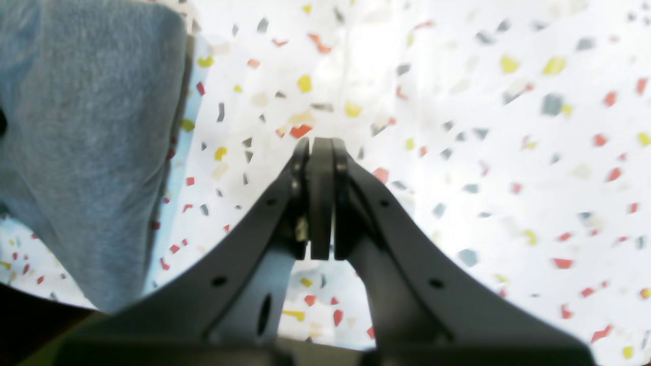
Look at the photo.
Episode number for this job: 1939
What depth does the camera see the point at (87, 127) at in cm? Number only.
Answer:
18.1
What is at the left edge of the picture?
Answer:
A bluish-grey piece of cloth
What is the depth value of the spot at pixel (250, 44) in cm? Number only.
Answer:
19.3
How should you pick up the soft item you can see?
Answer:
Pinch a fold and lift gently
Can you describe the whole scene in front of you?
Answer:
A black gripper points at a white surface scattered with red, yellow and grey speckles. A crumpled bluish-grey cloth lies on one side, and the area beyond the surface's near edge is dark.
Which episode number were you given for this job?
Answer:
The episode number is 1939.
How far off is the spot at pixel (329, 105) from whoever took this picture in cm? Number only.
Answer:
19.1
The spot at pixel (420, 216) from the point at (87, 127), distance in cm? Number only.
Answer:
23.1
